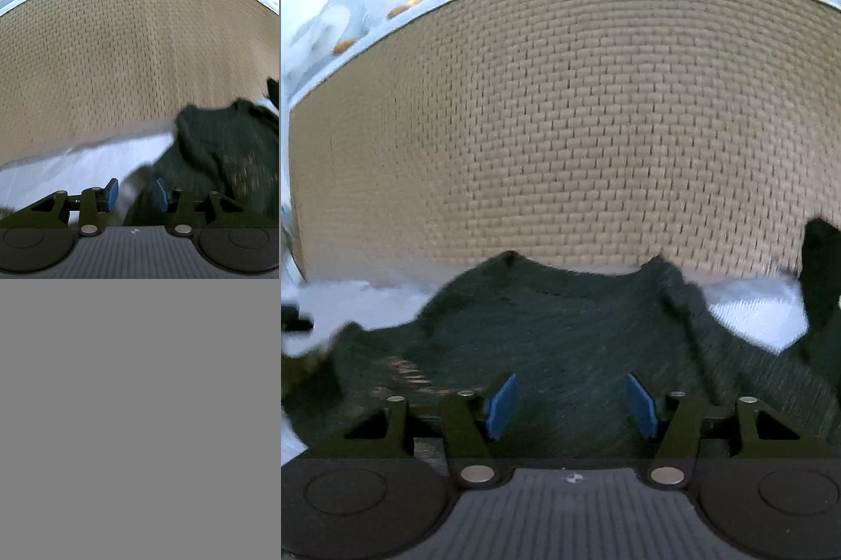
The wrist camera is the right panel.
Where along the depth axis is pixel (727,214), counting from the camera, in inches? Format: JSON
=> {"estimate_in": 11.7}
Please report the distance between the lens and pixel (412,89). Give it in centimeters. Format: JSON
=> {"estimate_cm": 36.2}
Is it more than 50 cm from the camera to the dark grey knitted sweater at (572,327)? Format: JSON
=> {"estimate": false}
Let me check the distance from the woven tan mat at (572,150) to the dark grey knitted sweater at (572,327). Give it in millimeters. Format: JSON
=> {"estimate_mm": 189}
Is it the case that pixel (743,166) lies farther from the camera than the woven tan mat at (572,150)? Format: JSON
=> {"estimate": false}
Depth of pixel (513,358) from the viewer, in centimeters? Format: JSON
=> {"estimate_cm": 25.2}
